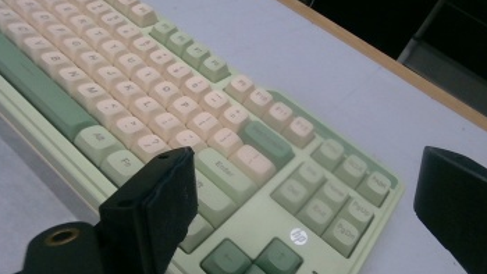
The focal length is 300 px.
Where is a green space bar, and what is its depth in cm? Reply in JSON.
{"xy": [29, 79], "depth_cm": 18.1}
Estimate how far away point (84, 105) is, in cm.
18.4
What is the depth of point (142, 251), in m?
0.066
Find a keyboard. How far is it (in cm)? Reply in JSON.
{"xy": [113, 91], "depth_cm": 19.7}
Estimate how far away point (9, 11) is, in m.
0.213
